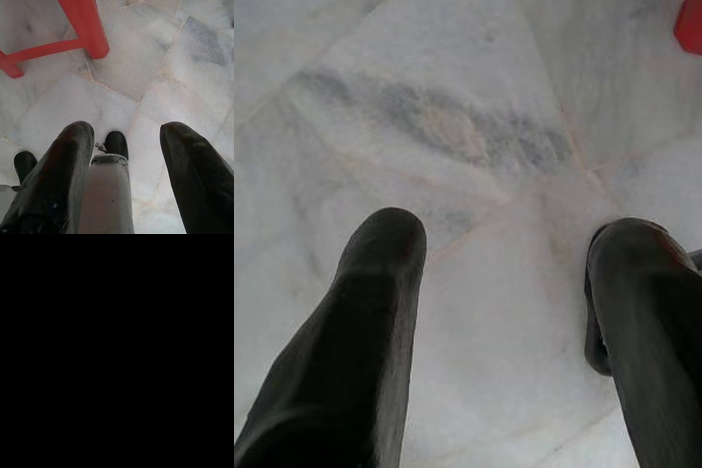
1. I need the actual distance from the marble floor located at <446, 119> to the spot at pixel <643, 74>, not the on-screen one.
Looks like 27.1 cm.
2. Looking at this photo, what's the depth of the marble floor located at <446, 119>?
Close to 65.3 cm.
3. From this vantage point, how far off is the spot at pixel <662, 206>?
Close to 63.2 cm.
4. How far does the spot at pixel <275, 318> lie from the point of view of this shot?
Depth: 69.6 cm.
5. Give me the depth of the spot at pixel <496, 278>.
I'd say 65.7 cm.
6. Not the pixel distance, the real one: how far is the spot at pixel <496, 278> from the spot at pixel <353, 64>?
It comes to 35.8 cm.
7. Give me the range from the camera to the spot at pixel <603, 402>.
About 65.1 cm.
